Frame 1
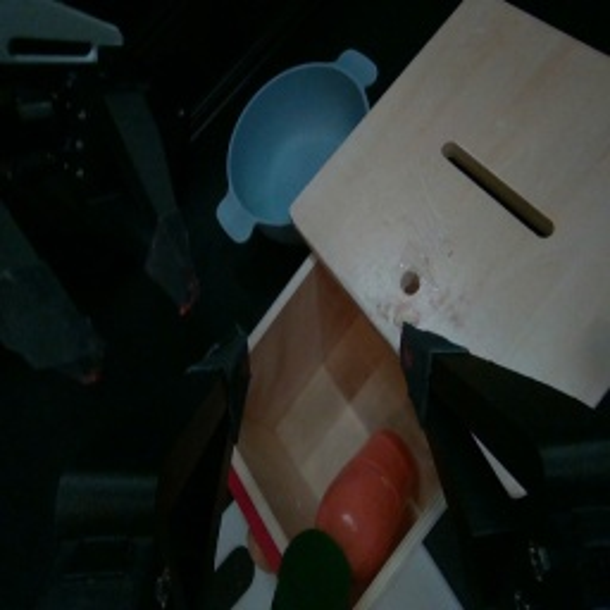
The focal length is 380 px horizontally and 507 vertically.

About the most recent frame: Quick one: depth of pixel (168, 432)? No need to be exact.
Approx. 8 centimetres
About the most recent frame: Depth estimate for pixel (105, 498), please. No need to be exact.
Approx. 7 centimetres
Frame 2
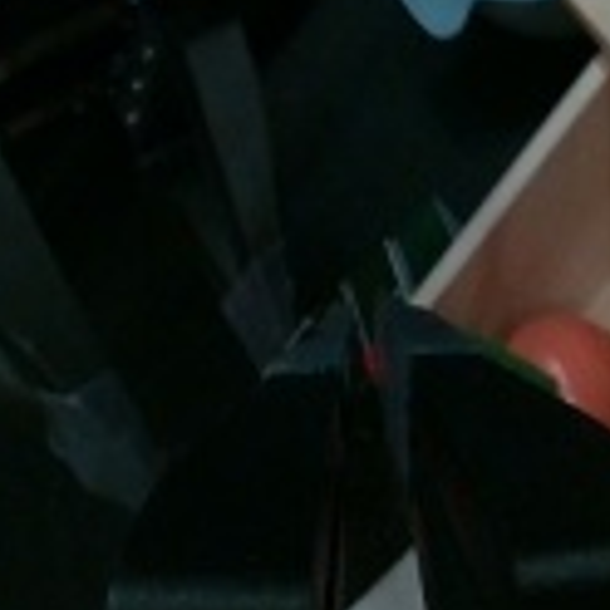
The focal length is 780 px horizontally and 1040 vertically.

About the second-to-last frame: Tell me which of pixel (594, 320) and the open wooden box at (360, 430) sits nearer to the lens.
Pixel (594, 320)
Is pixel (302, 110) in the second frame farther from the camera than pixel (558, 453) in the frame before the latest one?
Yes
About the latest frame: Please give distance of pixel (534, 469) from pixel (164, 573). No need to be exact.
Approx. 4 centimetres
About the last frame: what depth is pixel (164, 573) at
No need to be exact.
Approx. 7 centimetres
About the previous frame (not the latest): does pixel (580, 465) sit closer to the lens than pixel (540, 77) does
Yes
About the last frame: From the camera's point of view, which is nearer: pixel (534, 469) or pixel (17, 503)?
Pixel (534, 469)
